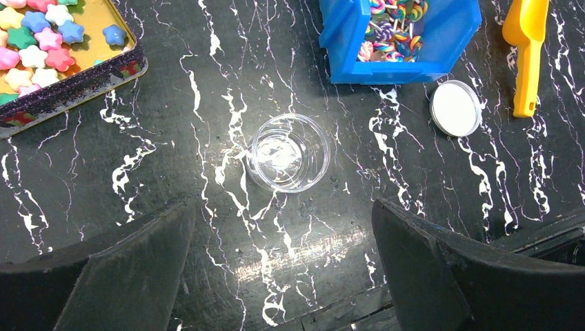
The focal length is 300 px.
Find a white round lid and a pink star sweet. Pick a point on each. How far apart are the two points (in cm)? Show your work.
White round lid: pixel (456, 112), depth ≈ 44.0 cm
Pink star sweet: pixel (50, 39), depth ≈ 30.2 cm
Gap in the image plane ≈ 49.8 cm
Depth gap = 44.0 - 30.2 = 13.8 cm
Straight-line distance = √(gap in the image plane² + depth gap²) = √(49.8² + 13.8²) = 51.7 cm
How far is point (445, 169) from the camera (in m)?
0.43
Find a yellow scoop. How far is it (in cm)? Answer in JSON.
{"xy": [525, 24], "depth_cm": 44.7}
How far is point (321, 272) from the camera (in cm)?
36.4
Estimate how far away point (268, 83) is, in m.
0.38
